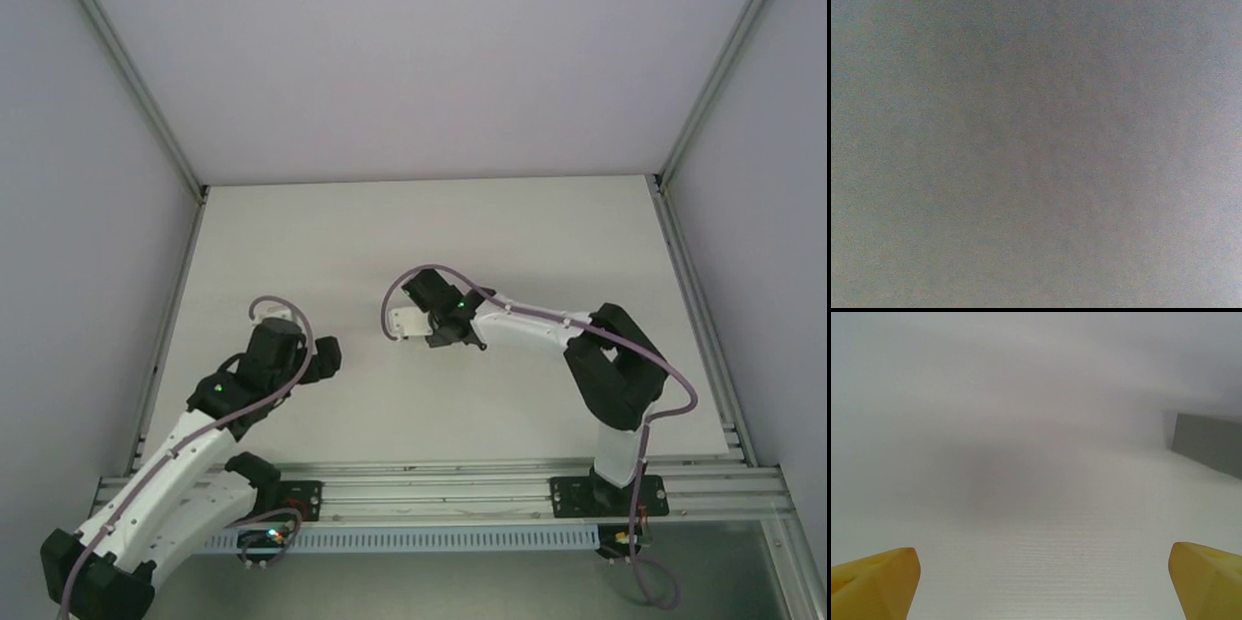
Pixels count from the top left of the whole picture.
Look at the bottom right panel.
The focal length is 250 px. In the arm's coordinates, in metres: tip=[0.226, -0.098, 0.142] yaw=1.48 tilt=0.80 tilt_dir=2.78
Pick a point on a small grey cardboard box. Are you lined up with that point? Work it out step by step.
Small grey cardboard box: pixel (1209, 444)
Where the gripper would land, going straight down: (998, 551)
Error right in the image ≈ 0.233 m
Error up in the image ≈ 0.115 m
Image right, in the arm's axes = (cos(yaw), sin(yaw)) = (cos(1.48), sin(1.48)) = (0.091, 0.996)
Image up, in the arm's axes = (-sin(yaw), cos(yaw)) = (-0.996, 0.091)
Move = error right × image right + error up × image up = 0.233 × (0.091, 0.996) + 0.115 × (-0.996, 0.091) = (-0.093, 0.243) m
Target = tip + move = (0.226, -0.098) + (-0.093, 0.243) = (0.133, 0.145) m
Distance to move = √((-0.093)² + 0.243²) = 0.260 m
Lined up (within 0.02 m)? 0.260 ≥ 0.02, so no
